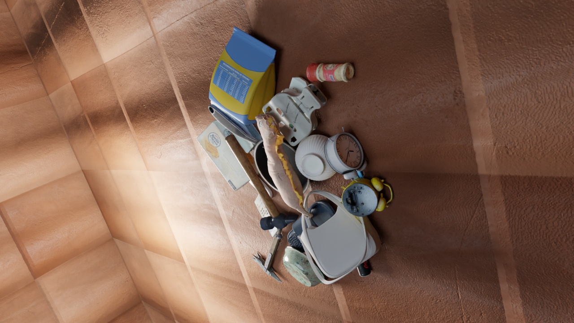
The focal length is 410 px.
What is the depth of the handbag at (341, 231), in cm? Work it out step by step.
Edge pixels: (309, 192), (357, 269)
Physical span ≈ 23.1 cm
Apparent span = √((357 − 309)² + (269 − 192)²) = 91 px
Depth = focal length × physical span ÷ apparent span = 410 × 23.1 ÷ 91 = 104.1 cm
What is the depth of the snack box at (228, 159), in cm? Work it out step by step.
Edge pixels: (209, 125), (249, 181)
Physical span ≈ 21.3 cm
Apparent span = √((249 − 209)² + (181 − 125)²) = 69 px
Depth = focal length × physical span ÷ apparent span = 410 × 21.3 ÷ 69 = 126.6 cm
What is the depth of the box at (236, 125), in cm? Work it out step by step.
Edge pixels: (210, 104), (252, 149)
Physical span ≈ 18.4 cm
Apparent span = √((252 − 210)² + (149 − 104)²) = 62 px
Depth = focal length × physical span ÷ apparent span = 410 × 18.4 ÷ 62 = 121.7 cm
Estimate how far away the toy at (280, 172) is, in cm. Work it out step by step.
Edge pixels: (261, 114), (298, 212)
Physical span ≈ 25.9 cm
Apparent span = √((298 − 261)² + (212 − 114)²) = 105 px
Depth = focal length × physical span ÷ apparent span = 410 × 25.9 ÷ 105 = 101.1 cm
